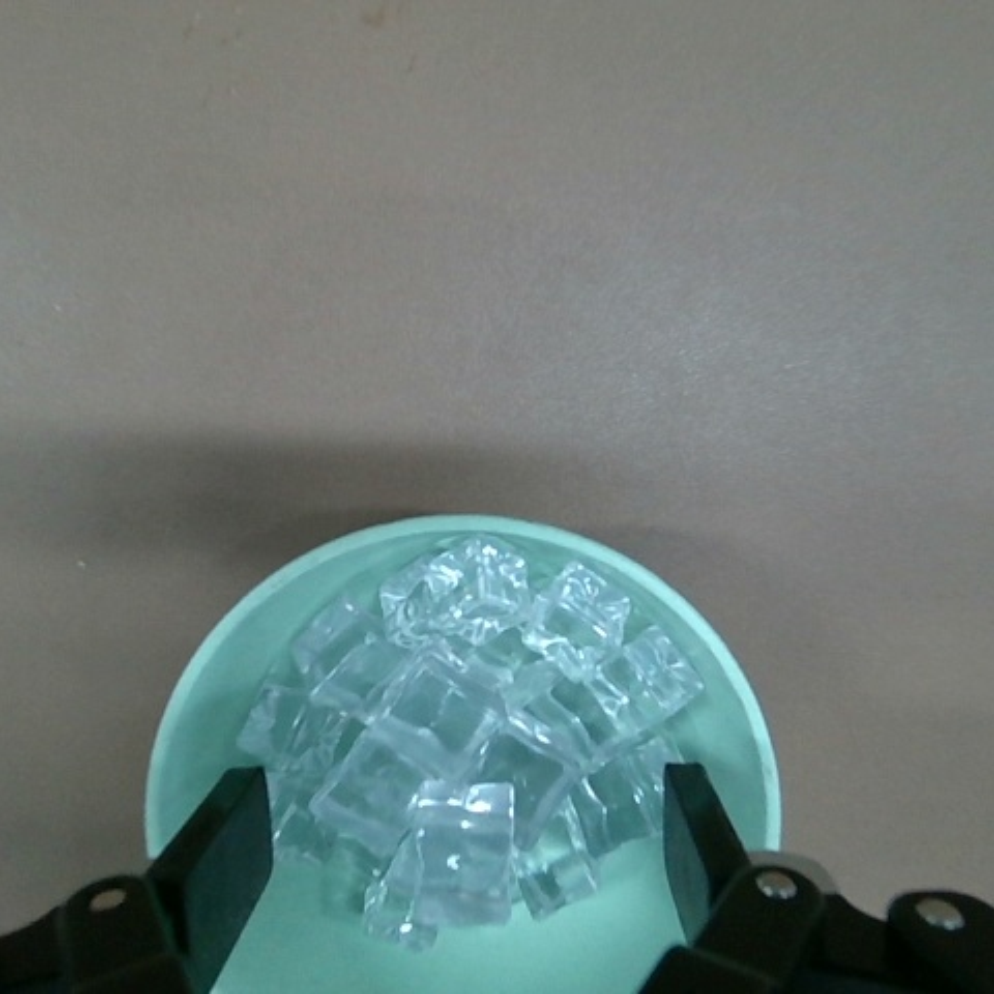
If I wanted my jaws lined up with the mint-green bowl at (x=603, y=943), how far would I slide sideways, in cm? 3 to the right
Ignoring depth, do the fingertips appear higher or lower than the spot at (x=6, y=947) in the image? higher
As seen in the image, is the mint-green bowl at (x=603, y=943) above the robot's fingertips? no
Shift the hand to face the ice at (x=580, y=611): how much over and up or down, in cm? 2 to the right, 3 up
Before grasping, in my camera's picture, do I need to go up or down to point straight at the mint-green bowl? down
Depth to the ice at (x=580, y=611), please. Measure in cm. 18
